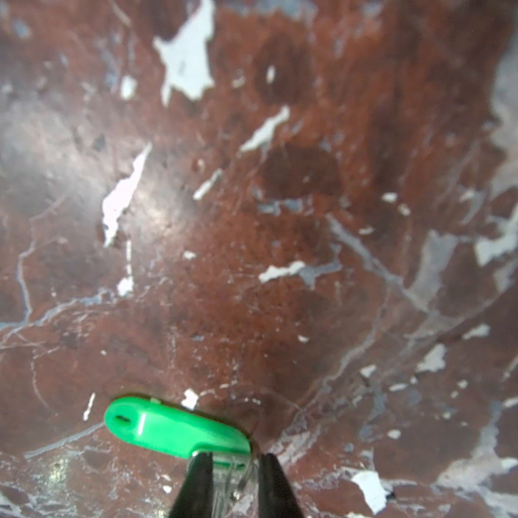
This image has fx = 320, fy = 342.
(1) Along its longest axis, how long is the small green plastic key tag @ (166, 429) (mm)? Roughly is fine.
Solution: roughly 48 mm
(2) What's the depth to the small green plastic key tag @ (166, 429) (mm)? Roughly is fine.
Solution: roughly 101 mm
